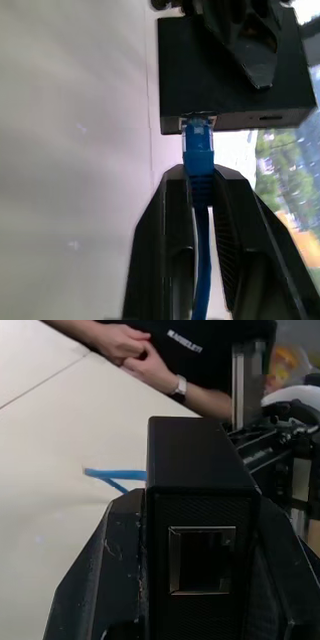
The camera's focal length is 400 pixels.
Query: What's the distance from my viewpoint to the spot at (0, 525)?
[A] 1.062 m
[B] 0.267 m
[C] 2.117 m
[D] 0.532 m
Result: [B]
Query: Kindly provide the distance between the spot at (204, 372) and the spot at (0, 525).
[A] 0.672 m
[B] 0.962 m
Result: [A]
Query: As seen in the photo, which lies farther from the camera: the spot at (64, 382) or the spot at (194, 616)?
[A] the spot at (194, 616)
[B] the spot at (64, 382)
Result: [B]
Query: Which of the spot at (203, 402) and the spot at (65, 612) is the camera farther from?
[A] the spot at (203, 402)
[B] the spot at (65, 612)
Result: [A]
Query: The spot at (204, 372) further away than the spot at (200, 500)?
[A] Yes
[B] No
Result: [A]
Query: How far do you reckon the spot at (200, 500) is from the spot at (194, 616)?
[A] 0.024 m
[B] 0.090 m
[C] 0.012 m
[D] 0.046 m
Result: [A]
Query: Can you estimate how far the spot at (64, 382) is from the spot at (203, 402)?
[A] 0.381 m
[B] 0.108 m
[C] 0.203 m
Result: [A]
